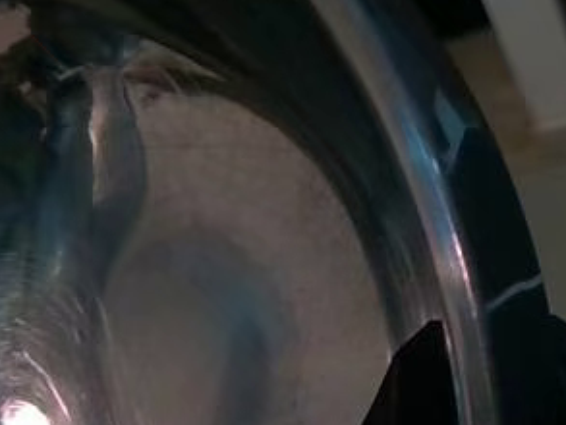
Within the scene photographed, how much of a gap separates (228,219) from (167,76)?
25mm

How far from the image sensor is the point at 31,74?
0.151 m

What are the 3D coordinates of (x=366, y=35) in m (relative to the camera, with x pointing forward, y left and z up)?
(0.074, -0.008, 0.016)

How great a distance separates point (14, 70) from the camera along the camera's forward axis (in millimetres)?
152

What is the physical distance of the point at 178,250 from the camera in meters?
0.134

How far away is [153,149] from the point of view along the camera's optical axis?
13.7 centimetres

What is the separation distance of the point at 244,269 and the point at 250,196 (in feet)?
0.038

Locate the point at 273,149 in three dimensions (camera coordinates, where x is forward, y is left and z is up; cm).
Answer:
(12.0, 0.1, 0.9)

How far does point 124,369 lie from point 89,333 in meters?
0.010

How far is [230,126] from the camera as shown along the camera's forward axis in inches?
4.93

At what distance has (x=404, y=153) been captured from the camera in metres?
0.074

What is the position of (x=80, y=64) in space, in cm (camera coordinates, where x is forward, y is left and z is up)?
(14.4, 3.4, 2.5)

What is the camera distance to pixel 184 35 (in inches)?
4.93

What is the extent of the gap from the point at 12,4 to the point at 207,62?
42 mm

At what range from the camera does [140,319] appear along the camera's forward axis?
0.139m

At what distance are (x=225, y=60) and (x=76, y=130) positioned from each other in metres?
0.039

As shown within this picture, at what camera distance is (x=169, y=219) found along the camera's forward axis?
0.135 metres
